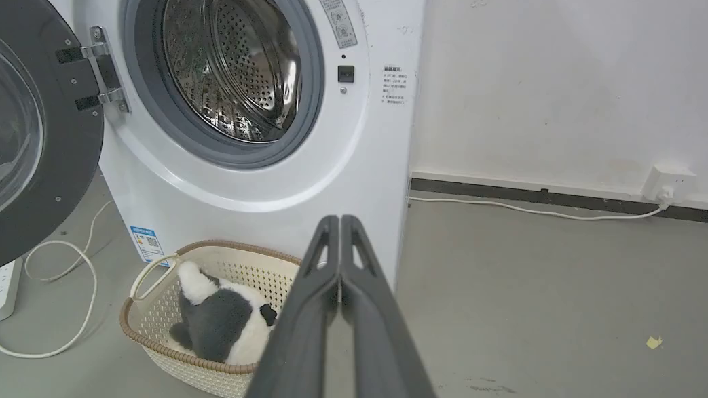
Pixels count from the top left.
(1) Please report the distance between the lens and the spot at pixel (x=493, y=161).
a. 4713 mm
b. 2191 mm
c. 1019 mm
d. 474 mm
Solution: c
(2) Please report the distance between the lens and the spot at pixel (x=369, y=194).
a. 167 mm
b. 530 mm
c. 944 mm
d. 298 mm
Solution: b
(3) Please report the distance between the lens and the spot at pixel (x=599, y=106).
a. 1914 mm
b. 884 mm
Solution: b
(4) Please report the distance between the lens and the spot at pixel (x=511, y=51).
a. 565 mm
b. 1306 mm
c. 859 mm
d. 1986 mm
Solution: c
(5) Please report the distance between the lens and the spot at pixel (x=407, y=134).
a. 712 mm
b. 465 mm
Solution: b
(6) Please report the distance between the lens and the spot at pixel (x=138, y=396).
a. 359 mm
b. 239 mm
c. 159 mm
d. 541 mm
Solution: d
